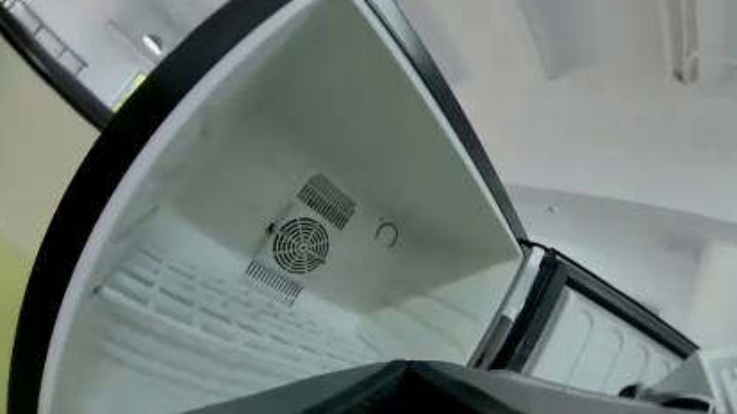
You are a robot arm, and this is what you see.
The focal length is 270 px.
The span of the round fan grille from edge to edge is 3.0 in.
Checking the shelf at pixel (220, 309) against the round fan grille, the one with less depth is the shelf.
In the real scene, the shelf and the round fan grille at pixel (298, 247) are separated by 5.9 in, point to point.
